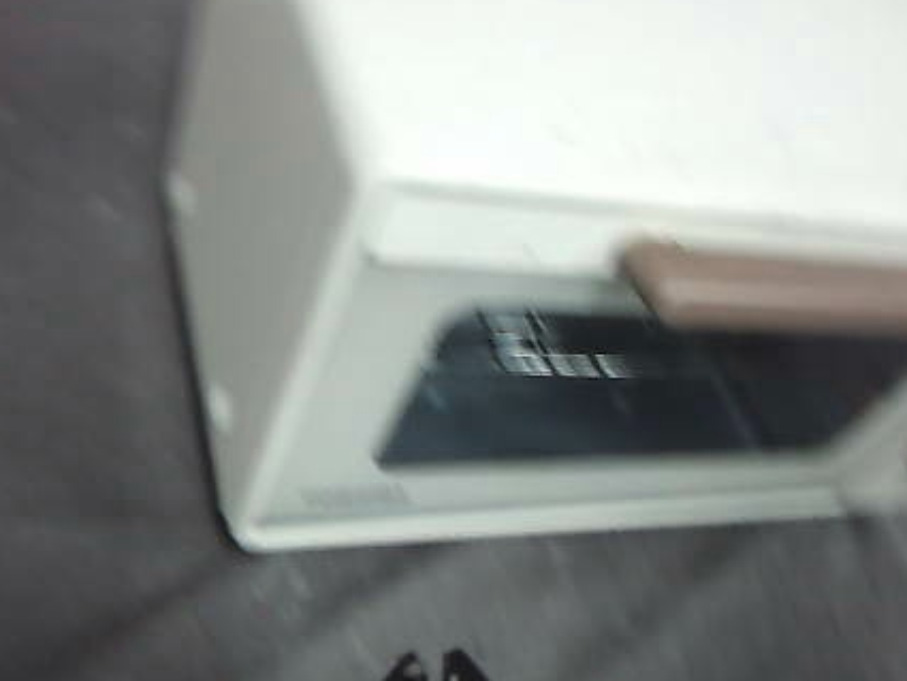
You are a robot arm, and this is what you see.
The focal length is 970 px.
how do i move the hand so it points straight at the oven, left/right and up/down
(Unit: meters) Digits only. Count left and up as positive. -0.057, +0.027
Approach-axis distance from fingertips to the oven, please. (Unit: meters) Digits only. 0.160
